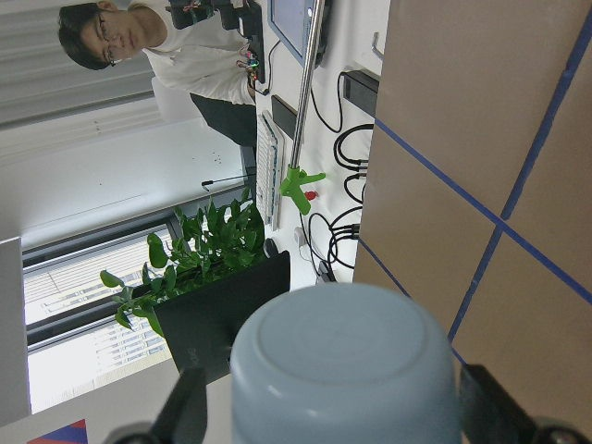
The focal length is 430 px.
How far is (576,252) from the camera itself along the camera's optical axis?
38.6 cm

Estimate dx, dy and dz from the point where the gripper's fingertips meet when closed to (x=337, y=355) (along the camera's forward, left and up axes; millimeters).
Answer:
(-52, 2, 24)

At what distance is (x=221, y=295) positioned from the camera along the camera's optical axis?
0.950 meters

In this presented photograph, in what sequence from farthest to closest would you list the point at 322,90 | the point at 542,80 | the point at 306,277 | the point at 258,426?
the point at 306,277
the point at 322,90
the point at 542,80
the point at 258,426

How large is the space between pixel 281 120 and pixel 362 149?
0.366m

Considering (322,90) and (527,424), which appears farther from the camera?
(322,90)

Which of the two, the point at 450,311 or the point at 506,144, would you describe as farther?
the point at 450,311

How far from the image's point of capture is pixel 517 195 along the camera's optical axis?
42.7 centimetres

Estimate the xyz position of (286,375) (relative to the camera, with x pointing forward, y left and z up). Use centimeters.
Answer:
(10.4, 0.3, -3.7)

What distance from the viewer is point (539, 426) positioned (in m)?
0.108

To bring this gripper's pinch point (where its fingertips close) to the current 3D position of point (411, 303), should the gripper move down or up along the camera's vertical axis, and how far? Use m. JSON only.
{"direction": "up", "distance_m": 0.034}

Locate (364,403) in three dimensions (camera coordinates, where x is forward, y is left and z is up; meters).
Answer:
(0.098, -0.015, -0.041)

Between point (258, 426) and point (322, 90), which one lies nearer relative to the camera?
point (258, 426)

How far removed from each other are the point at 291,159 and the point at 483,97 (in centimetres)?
52.7

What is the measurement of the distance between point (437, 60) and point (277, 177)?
0.836 m

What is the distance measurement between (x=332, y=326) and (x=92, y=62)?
1.459m

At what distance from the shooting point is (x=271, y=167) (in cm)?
124.7

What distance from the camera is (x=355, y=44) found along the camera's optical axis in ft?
2.378

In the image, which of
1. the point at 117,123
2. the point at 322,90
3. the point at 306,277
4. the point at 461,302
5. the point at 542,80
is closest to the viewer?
the point at 542,80

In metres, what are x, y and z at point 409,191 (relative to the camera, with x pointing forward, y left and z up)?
(0.588, -0.152, 0.042)

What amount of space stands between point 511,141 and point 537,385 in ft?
0.915

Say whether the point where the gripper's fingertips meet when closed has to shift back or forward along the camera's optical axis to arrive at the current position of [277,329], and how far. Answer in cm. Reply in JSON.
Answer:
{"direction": "back", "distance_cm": 4.4}

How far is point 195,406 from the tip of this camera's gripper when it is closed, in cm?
5.1

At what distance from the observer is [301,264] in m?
1.366

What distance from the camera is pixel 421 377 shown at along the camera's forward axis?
10.3cm

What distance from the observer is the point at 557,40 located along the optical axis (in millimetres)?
341

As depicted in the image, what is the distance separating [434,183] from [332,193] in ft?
1.536
